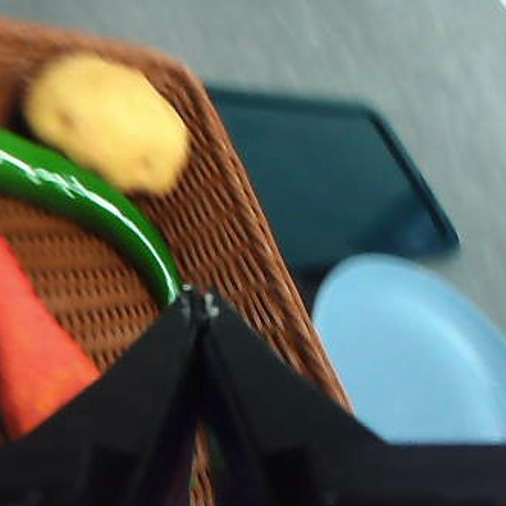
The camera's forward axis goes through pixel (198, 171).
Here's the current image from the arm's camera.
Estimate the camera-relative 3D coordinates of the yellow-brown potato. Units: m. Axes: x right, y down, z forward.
(-0.045, -0.025, 0.341)

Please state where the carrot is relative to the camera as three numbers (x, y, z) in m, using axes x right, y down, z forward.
(-0.080, 0.056, 0.280)

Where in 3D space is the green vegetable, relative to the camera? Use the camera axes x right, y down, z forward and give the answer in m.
(-0.069, 0.008, 0.338)

